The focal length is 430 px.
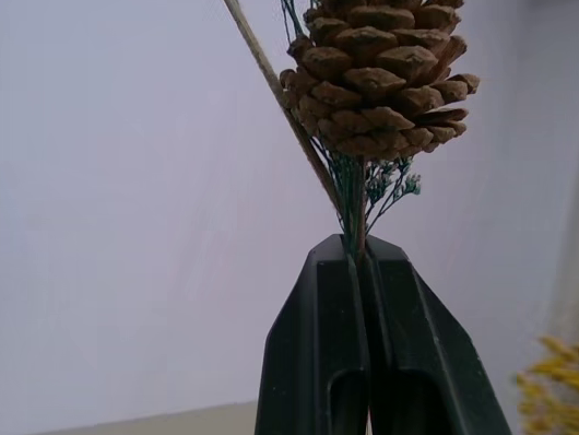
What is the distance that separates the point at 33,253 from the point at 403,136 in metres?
0.535

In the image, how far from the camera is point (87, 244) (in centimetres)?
55.7

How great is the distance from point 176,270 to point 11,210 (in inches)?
9.61

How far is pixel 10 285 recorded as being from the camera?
19.46 inches

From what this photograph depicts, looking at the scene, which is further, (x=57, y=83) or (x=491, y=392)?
(x=57, y=83)

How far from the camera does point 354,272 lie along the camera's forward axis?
8.0cm

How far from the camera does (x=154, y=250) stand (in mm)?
634

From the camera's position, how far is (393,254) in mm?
85

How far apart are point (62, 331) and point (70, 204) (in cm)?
16.0

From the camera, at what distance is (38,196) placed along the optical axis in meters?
0.506

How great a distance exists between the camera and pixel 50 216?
0.519 meters

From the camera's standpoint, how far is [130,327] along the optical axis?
620 mm

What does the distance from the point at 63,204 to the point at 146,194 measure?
0.112 m

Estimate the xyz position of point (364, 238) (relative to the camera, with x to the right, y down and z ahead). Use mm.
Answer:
(17, 5, 95)

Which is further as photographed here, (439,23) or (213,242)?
(213,242)

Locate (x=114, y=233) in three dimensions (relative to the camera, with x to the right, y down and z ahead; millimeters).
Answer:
(-234, 21, 582)

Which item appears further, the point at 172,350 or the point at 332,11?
the point at 172,350
